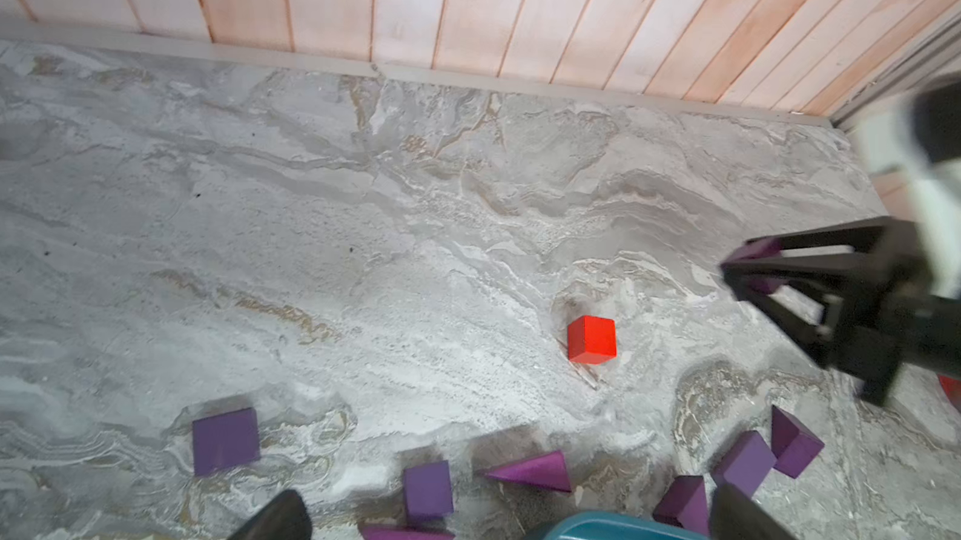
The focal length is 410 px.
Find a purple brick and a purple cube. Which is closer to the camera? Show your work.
Purple brick: at (225, 435), depth ≈ 23.6 cm
Purple cube: at (746, 465), depth ≈ 34.3 cm
Compare the depths: 23.6 < 34.3
Closer: purple brick
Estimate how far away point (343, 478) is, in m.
0.26
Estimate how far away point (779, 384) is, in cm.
40.8
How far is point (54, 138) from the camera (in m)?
0.28
